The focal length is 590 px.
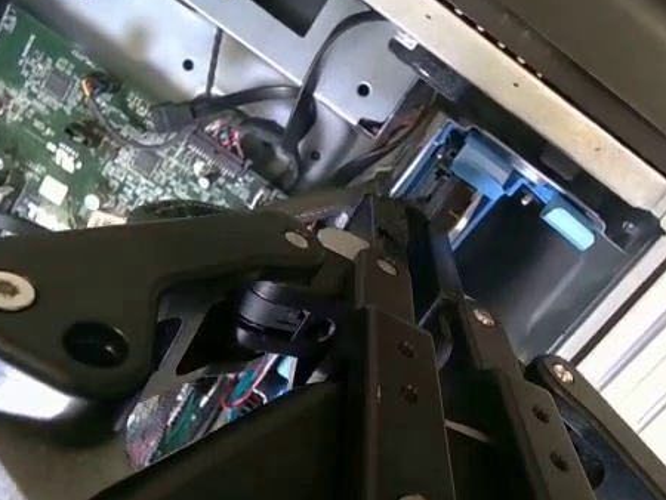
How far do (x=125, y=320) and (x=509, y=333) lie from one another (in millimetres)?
171

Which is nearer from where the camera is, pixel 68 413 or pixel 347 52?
pixel 68 413

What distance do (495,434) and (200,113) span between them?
9.56 inches

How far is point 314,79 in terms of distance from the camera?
22.0 centimetres

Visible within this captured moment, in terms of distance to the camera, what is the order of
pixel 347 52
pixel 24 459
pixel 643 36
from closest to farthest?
1. pixel 24 459
2. pixel 643 36
3. pixel 347 52

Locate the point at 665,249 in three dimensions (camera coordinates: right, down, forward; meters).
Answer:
(0.092, 0.000, 0.155)

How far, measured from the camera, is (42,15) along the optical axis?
32.1 centimetres

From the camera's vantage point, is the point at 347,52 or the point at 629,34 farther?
the point at 347,52

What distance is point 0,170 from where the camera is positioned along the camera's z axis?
13.11 inches

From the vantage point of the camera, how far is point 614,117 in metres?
0.146

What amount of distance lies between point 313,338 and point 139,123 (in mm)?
246

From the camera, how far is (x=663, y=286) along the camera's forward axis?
0.327m

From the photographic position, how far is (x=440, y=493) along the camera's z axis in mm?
67

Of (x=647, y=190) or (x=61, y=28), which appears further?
(x=61, y=28)

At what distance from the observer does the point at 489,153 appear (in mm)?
166

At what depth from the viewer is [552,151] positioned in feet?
0.516

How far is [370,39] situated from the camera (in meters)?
0.214

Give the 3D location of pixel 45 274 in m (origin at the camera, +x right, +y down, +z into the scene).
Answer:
(-0.035, 0.003, 0.075)

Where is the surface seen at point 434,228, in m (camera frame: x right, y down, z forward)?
(0.027, -0.006, 0.152)

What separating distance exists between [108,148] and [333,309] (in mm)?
256

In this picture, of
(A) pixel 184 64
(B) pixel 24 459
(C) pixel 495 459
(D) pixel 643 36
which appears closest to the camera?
(B) pixel 24 459
